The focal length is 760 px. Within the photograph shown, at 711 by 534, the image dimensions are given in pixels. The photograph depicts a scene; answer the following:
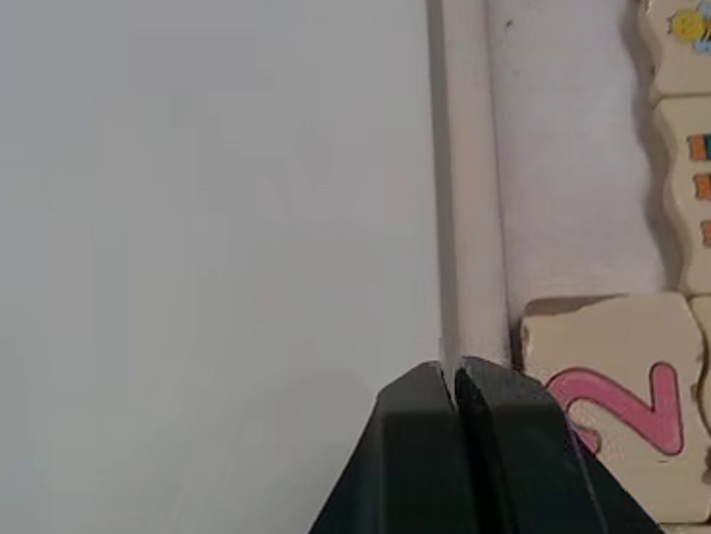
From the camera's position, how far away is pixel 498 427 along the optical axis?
0.250ft

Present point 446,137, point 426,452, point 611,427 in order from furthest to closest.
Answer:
point 446,137
point 611,427
point 426,452

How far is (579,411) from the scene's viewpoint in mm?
117

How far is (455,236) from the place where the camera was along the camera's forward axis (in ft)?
0.425

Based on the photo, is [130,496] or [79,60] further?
[79,60]

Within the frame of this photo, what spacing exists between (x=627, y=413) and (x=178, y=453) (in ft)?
0.239

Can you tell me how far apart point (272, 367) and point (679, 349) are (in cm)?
6.6

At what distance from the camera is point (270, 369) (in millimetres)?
127

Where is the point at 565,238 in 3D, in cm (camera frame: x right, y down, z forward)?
(3.6, -0.5, 12.7)

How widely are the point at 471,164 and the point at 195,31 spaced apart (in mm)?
61

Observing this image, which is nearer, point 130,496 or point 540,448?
point 540,448

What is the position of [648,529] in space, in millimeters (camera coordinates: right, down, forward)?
(27, 24, 67)

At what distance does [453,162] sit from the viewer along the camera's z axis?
13.4 centimetres

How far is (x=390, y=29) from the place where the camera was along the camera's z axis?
5.72 inches

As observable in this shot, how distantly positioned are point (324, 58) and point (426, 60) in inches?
0.76

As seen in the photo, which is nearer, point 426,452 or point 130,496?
point 426,452

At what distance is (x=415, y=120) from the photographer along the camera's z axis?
0.454 ft

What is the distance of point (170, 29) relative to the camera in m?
0.151

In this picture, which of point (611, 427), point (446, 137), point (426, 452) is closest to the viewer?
point (426, 452)

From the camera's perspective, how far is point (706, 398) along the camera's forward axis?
115 mm

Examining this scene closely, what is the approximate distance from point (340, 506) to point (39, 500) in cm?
7.7

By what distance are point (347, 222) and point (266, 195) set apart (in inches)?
0.62

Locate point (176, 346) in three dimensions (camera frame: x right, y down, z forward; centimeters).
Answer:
(-3.1, 1.4, 13.0)
